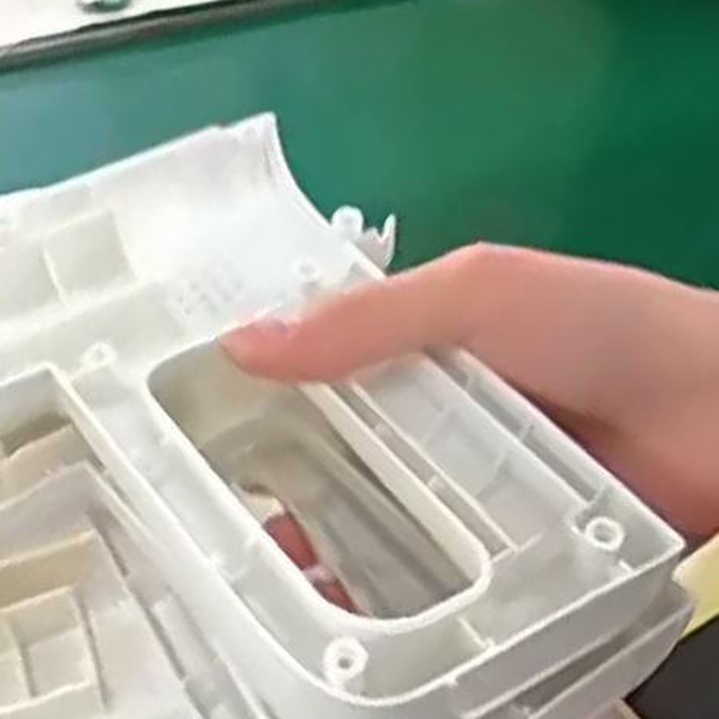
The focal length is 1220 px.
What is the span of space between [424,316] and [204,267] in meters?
0.093

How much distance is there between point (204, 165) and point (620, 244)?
81.8cm

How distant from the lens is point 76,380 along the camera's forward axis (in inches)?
11.63

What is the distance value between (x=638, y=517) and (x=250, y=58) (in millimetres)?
690

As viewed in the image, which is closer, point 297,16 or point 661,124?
point 297,16

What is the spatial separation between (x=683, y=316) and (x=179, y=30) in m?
0.634

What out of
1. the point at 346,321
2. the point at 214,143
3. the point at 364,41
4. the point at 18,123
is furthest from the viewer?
the point at 364,41

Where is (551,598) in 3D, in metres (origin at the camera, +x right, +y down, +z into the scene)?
(0.042, 0.052, 0.274)

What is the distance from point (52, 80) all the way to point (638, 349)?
2.074ft

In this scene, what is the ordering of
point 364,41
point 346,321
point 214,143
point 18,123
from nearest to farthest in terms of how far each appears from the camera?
point 346,321
point 214,143
point 18,123
point 364,41

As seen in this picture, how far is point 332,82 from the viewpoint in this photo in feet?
3.205

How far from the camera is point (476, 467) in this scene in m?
0.306

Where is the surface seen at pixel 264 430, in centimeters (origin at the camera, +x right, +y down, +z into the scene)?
(-2.6, 1.9, 33.1)

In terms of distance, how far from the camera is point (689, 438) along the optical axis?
295 millimetres

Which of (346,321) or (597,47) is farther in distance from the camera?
(597,47)

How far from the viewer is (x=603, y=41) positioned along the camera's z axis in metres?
0.964

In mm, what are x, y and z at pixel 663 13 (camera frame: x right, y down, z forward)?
(234, -266, 934)

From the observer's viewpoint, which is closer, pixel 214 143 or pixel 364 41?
pixel 214 143

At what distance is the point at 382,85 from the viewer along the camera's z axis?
999 mm

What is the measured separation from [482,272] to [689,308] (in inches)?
1.99

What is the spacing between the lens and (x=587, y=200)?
1.100 m

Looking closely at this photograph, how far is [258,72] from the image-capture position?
0.905 metres

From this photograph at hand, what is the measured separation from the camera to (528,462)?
28.7cm
